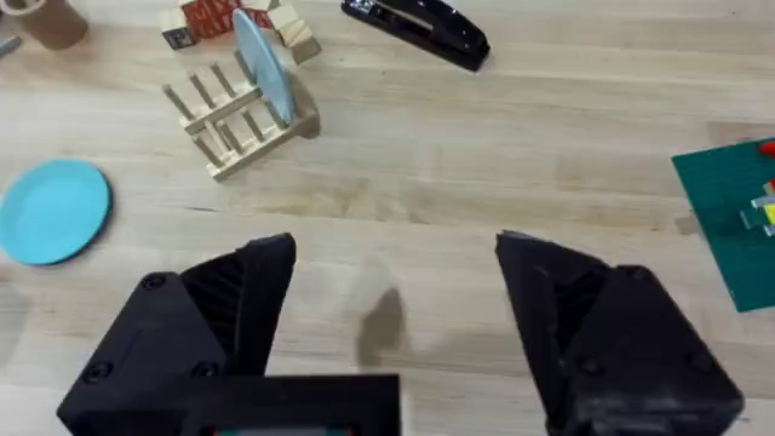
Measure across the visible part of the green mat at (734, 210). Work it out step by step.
Real span ~ 16.4 cm
Opposite edges: (722, 147), (753, 309)
Apparent span = sqrt((753 - 722)**2 + (309 - 147)**2) = 165 px
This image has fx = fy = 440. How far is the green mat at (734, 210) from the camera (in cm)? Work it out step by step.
Distance = focal length * real span / apparent span = 440 * 16.4 / 165 = 43.7 cm
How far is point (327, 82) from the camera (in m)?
0.51
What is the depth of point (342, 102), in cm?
49.6
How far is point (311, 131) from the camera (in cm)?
48.5
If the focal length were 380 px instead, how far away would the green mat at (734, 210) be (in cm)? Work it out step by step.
Distance = focal length * real span / apparent span = 380 * 16.4 / 165 = 37.8 cm
